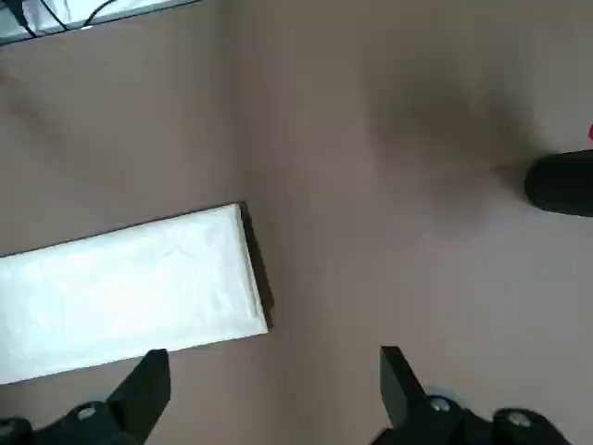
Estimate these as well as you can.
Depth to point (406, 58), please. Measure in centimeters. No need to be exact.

60 cm.

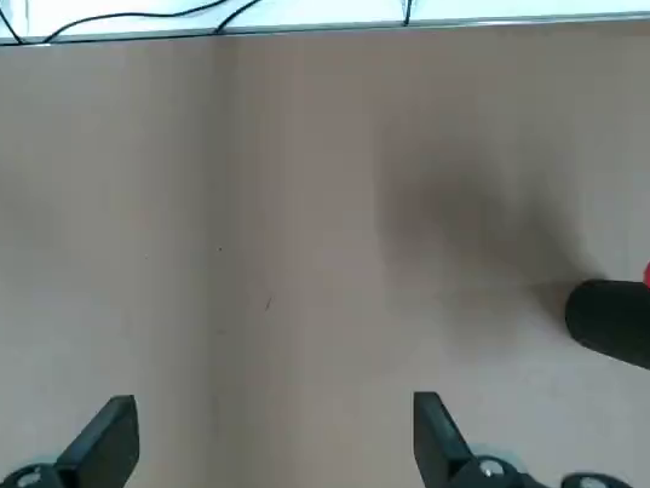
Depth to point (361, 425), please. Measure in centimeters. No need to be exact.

63 cm.

